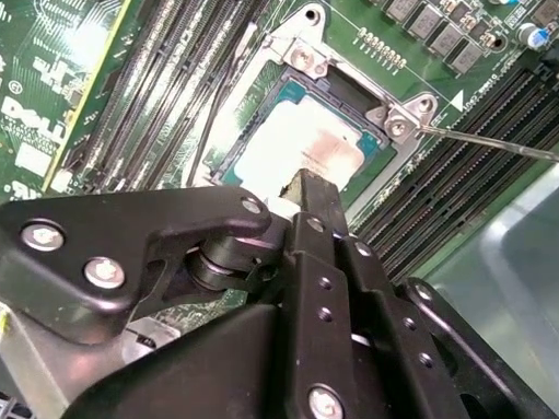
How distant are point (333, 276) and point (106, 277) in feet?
0.17

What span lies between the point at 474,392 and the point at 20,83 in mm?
193

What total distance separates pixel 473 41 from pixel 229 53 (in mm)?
91

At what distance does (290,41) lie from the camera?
163 mm

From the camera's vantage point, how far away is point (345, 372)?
2.86 inches

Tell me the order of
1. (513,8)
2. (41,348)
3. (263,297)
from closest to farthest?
(41,348) → (263,297) → (513,8)

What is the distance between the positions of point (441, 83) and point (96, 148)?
0.468ft

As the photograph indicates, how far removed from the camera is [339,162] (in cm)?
18.0

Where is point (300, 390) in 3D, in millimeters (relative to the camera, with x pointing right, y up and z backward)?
(3, -27, -64)

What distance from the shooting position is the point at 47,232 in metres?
0.07

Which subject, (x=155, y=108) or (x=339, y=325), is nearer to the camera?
(x=339, y=325)

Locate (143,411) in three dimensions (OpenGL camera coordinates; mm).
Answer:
(-18, -27, -57)

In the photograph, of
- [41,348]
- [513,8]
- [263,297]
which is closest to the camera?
[41,348]

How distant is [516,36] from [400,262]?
4.22 inches

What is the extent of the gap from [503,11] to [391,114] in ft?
0.17

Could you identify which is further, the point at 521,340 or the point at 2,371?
the point at 521,340

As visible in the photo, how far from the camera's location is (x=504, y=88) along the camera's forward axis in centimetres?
16.6

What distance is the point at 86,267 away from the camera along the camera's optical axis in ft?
0.23

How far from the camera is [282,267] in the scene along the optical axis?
0.11 meters

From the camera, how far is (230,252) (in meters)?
0.11

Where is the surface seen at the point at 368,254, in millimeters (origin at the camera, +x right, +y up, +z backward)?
(27, -13, -130)

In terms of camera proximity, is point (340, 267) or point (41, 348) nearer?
point (41, 348)

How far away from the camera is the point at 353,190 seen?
0.634ft
